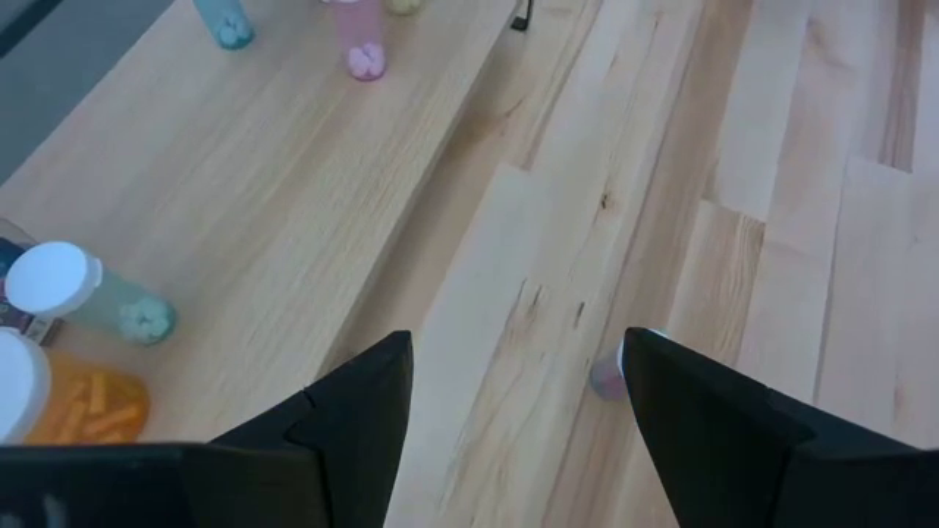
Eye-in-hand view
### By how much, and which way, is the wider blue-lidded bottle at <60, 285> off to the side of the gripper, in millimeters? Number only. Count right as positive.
-154

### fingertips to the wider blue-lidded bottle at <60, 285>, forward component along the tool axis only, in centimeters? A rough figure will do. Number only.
5

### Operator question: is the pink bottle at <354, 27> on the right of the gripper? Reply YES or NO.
NO.

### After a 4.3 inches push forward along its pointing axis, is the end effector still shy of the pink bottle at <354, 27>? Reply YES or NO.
YES.

